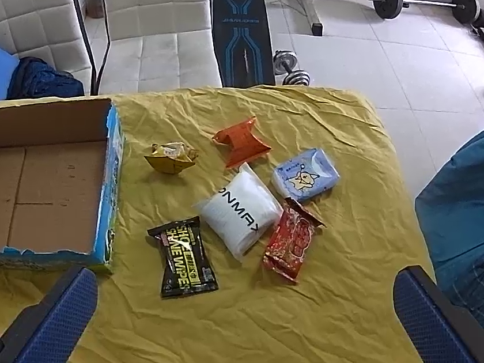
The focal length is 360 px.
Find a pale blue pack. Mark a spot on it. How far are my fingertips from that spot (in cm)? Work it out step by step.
Where the fingertips would meet: at (247, 263), depth ≈ 12.9 cm
Pale blue pack: at (306, 174), depth ≈ 57.2 cm
Ahead = object depth - fingertip depth = 57.2 - 12.9 = 44.3 cm
Right of the fingertips ≈ 9.9 cm
Down from the fingertips ≈ -2.3 cm
Straight-line distance = √(ahead² + right² + down²) = √(44.3² + 9.9² + (-2.3)²) = 45.5 cm
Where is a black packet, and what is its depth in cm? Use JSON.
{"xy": [186, 256], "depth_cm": 50.9}
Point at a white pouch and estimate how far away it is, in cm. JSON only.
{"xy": [242, 214], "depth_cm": 51.3}
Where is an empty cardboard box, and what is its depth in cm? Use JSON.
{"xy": [23, 190], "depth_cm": 54.3}
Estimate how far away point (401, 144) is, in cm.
158.9
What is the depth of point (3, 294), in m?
0.449
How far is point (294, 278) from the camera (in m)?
0.508
